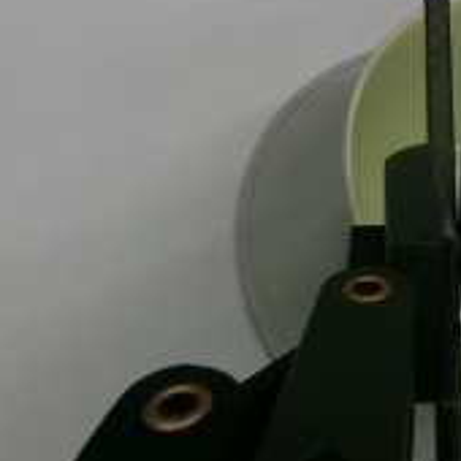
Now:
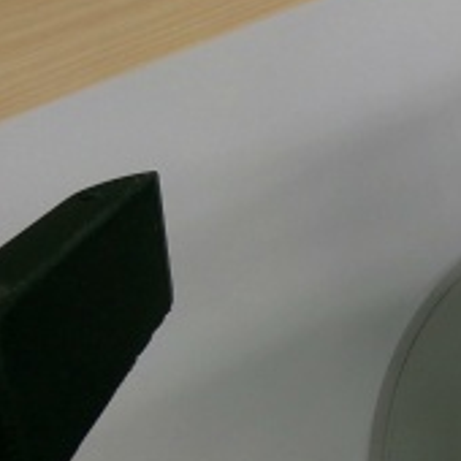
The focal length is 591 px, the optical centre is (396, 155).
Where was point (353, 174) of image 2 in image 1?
[225, 16]
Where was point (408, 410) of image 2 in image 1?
[271, 181]
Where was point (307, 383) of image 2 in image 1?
[181, 167]
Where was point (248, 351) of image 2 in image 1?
[126, 143]
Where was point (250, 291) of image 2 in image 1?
[129, 98]
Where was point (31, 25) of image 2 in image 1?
out of view
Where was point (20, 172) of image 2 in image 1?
out of view
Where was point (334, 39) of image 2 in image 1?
out of view
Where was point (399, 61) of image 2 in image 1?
out of view
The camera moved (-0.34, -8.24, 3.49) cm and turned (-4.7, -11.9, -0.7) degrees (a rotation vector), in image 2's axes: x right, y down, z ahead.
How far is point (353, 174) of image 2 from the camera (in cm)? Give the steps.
In image 1: (225, 16)
Lens distortion: small
With the camera's turn undone = (225, 16) rotated by (4.7, 11.9, 0.7) degrees = (352, -32)
Parallax in y = -32 - 174 = -206 px
Pixels from centre = -32 - 155 = -187 px
Depth = (focal length * move down - pixels from centre * move ahead) / parallax = (591 * (-8.24) - (-187) * 3.49) / (-206) = (-4869.84 - (-652.63)) / (-206) = -4217.21 / (-206) = 20.5 cm
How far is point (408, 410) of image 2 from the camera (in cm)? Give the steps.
In image 1: (271, 181)
Lens distortion: small
With the camera's turn undone = (271, 181) rotated by (4.7, 11.9, 0.7) degrees = (396, 132)
Parallax in y = 132 - 410 = -278 px
Pixels from centre = 132 - 155 = -23 px
Depth = (focal length * move down - pixels from centre * move ahead) / parallax = (591 * (-8.24) - (-23) * 3.49) / (-278) = (-4869.84 - (-80.27)) / (-278) = -4789.57 / (-278) = 17.2 cm
